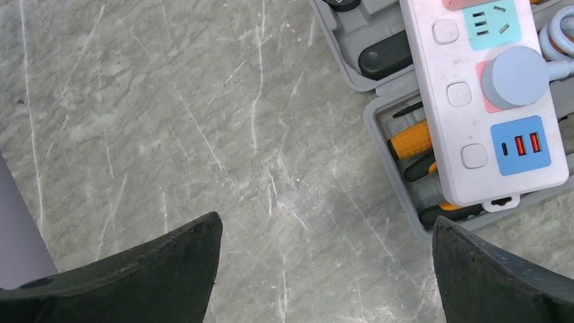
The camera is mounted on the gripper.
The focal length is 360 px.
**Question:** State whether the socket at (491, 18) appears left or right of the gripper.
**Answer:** right

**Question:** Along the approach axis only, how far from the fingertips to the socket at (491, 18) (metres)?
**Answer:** 0.148

